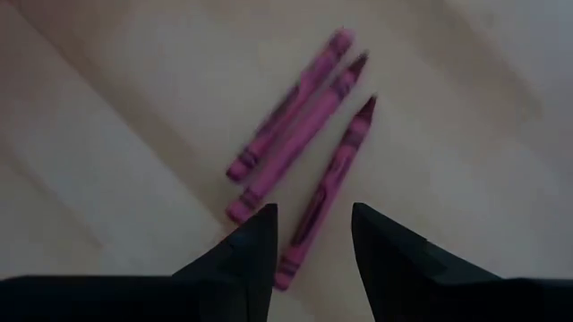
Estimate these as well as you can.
[request] How far to the side of the end effector does the magenta crayon located at x=279, y=120 lie? A rough figure will do. Tell me briefly.
[reply] Probably 15mm to the left.
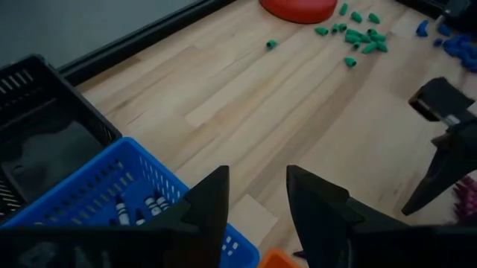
[request] How far to the side of the end effector does the blue basket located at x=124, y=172 lie? A rough figure will do. Tell me briefly.
[reply] Probably 121mm to the left.
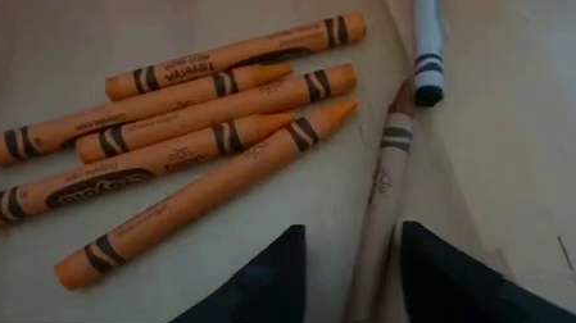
[request] How far to the side of the end effector does the crayon located at x=135, y=237 lie? A rough figure will do. Tell me briefly.
[reply] Probably 57mm to the left.
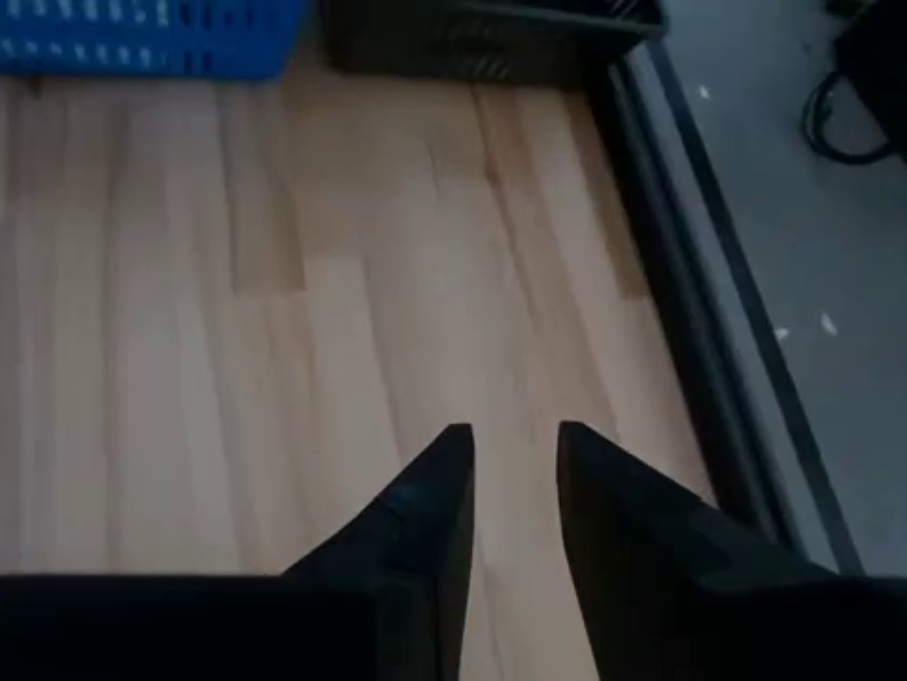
[request] How far to the side of the end effector does the blue basket located at x=197, y=38 lie? A rough figure will do. Tell me briefly.
[reply] Probably 102mm to the left.
